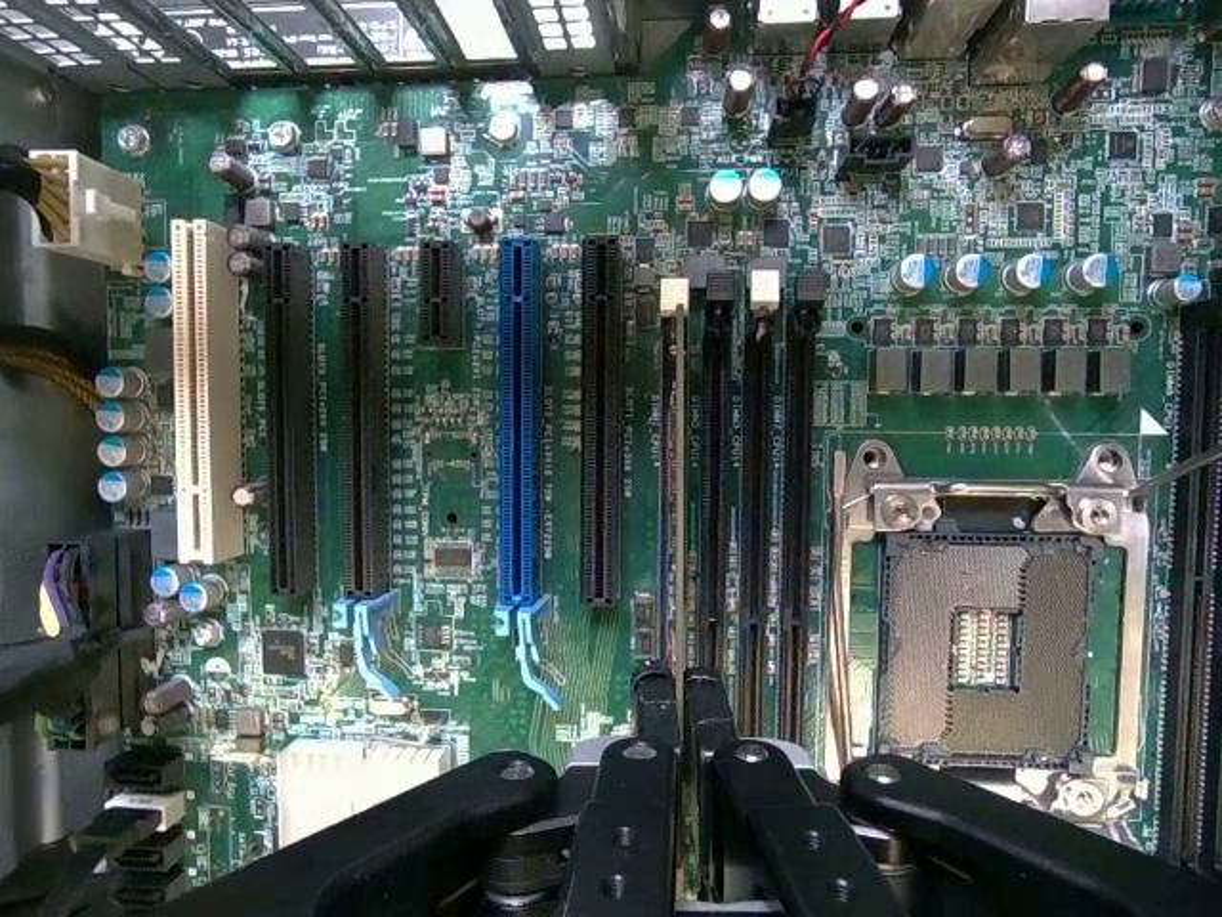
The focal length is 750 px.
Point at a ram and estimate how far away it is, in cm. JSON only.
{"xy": [673, 497], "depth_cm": 18.9}
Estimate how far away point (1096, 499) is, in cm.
17.7
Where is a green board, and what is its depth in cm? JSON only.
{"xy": [461, 478], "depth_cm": 19.6}
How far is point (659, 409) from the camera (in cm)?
18.9
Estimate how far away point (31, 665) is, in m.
0.142
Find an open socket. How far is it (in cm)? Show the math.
Pixel: (993, 631)
Opposite edges: (878, 632), (1143, 634)
Apparent size = √((1143 - 878)² + (634 - 632)²) = 265 px
Real size ≈ 6.4 cm
Distance from the camera = focal length · real size / apparent size = 750 · 6.4 / 265 = 18.1 cm
